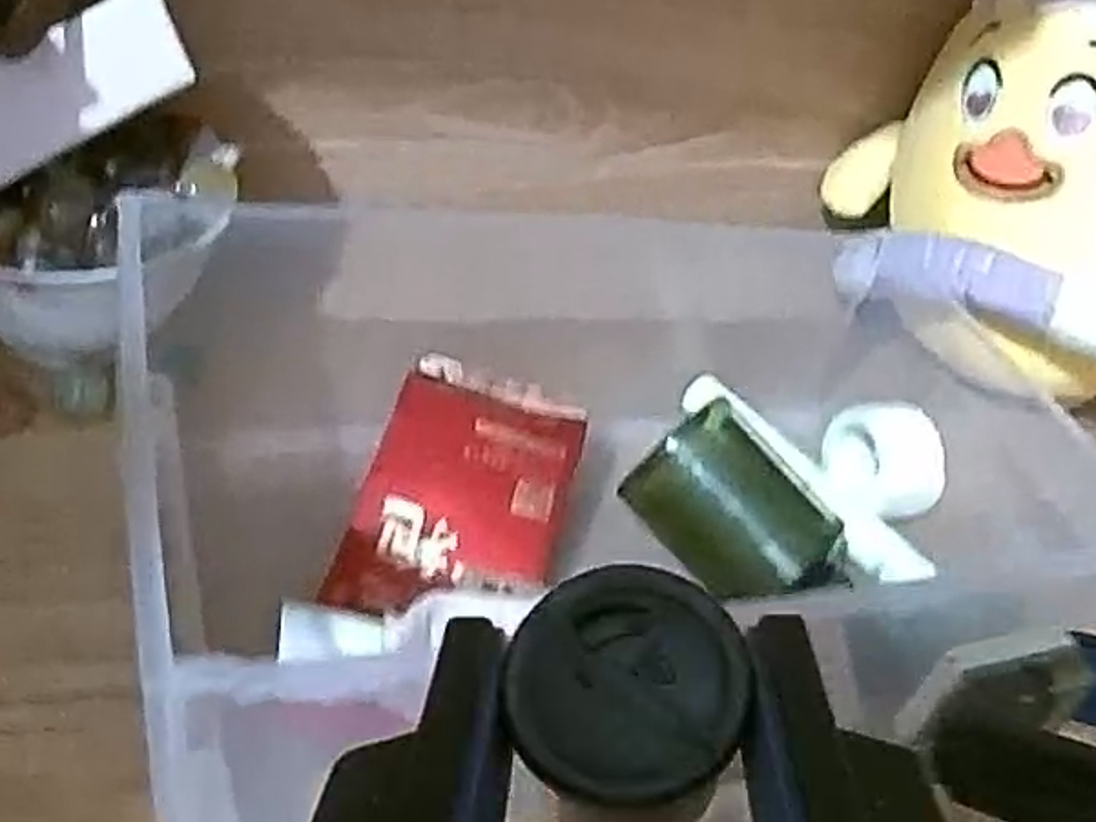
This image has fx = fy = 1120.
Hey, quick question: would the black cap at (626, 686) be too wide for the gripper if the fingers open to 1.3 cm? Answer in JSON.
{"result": true}
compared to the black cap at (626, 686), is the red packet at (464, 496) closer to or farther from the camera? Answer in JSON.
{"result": "farther"}
